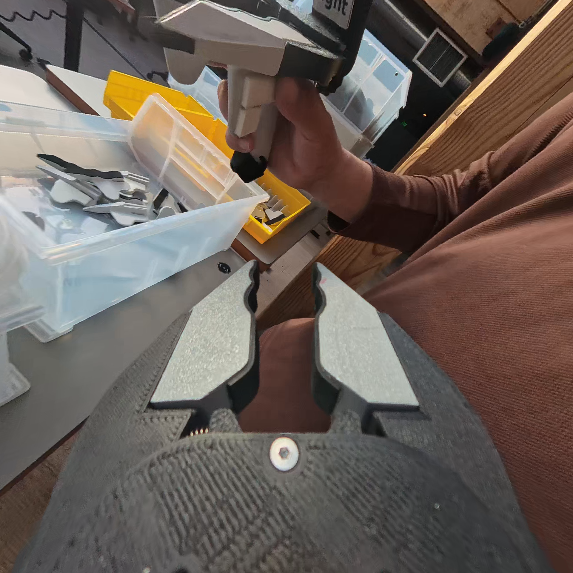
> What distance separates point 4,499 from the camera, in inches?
24.1 in.
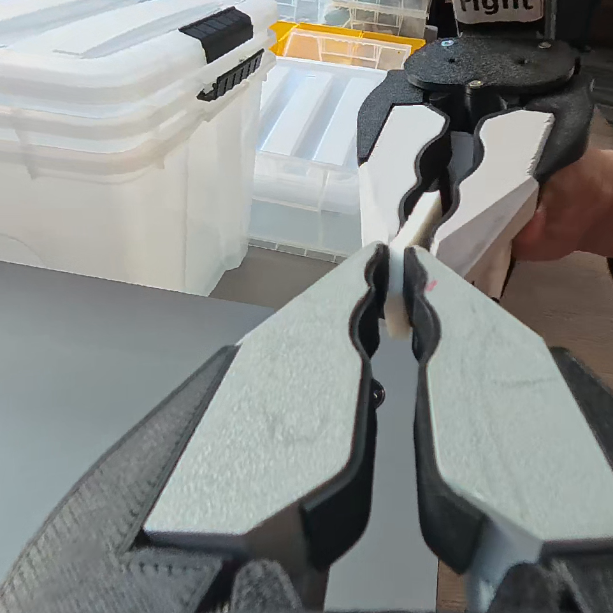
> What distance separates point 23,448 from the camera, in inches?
13.5 in.
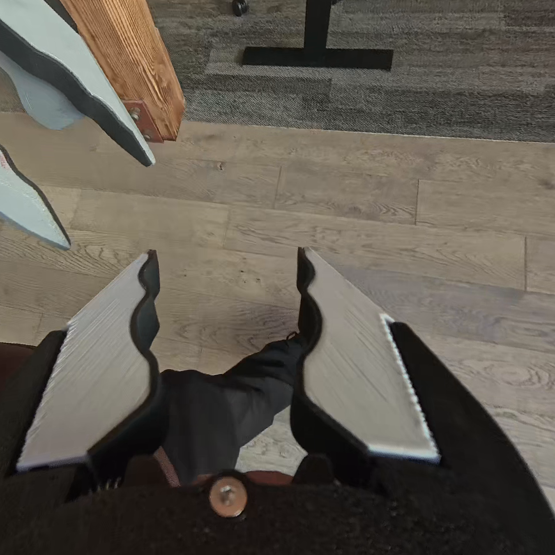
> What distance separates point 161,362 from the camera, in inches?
39.8 in.
